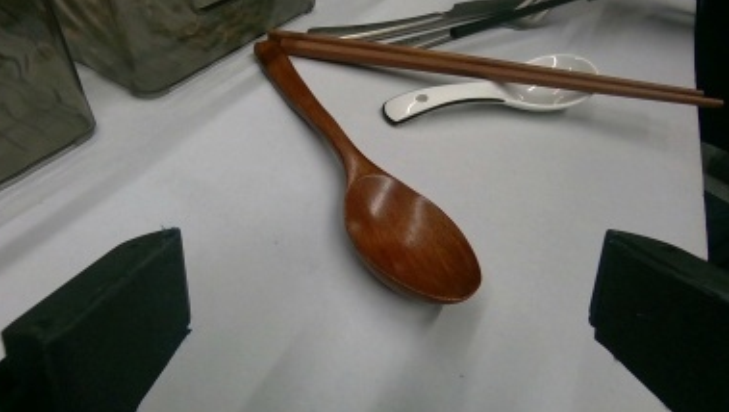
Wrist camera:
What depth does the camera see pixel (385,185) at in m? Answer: Roughly 0.171 m from the viewpoint.
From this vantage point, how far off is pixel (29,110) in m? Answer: Its depth is about 0.152 m.
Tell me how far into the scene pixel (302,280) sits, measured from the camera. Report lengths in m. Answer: Roughly 0.153 m.
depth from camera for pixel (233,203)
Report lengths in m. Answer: 0.170 m from the camera.
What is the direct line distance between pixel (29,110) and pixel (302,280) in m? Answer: My estimate is 0.120 m.
